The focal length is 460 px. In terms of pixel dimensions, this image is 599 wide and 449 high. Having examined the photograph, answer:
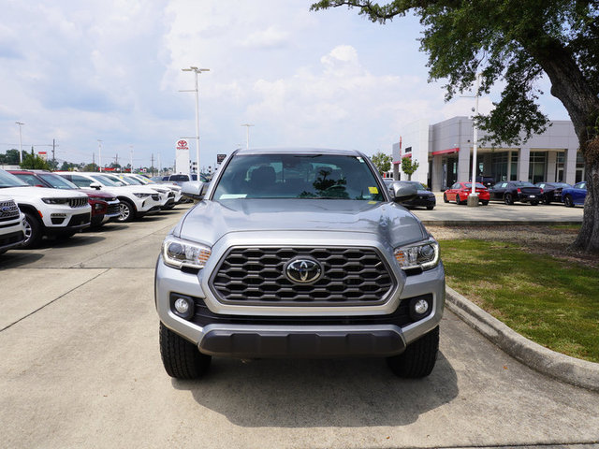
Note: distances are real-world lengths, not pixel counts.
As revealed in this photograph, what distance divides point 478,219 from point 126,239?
38.7ft

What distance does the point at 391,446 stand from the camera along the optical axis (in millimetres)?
2658

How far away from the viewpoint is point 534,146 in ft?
157

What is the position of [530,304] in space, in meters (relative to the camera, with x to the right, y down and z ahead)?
(2.60, 0.90, 5.18)

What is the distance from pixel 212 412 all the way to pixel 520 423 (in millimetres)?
1998

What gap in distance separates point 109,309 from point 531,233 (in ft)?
36.3

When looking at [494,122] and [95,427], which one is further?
[494,122]

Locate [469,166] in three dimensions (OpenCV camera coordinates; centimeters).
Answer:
(1811, -614, 4897)

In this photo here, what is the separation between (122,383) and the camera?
3.46 meters

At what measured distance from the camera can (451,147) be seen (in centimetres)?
4984

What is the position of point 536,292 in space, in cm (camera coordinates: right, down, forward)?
(297, 85, 576)

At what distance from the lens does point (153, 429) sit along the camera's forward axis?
9.32 ft

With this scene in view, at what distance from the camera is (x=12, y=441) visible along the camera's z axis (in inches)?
106

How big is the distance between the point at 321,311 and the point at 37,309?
13.4 feet

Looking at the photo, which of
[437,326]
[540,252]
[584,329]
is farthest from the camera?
[540,252]

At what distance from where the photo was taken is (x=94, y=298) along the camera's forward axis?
581cm

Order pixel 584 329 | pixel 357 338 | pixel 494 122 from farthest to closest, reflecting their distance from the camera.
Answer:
pixel 494 122, pixel 584 329, pixel 357 338

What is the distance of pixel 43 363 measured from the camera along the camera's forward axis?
3812mm

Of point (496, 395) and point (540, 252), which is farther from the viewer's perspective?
point (540, 252)

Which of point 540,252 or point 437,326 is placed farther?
point 540,252

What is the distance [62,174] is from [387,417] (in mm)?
16414

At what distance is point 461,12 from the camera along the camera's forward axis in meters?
7.72

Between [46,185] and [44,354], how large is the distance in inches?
368
